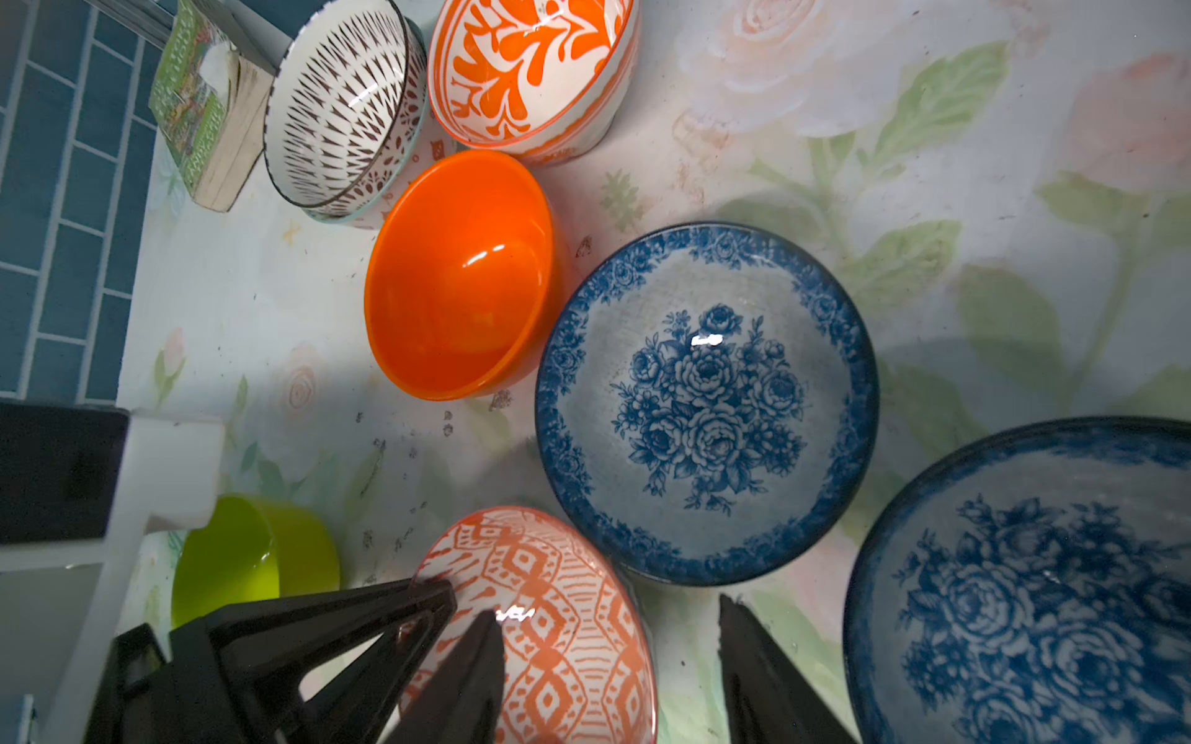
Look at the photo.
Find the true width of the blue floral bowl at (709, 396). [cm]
11.3

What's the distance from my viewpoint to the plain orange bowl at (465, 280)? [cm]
23.6

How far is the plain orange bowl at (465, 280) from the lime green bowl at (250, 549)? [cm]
23.2

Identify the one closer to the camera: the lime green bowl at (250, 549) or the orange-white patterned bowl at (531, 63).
orange-white patterned bowl

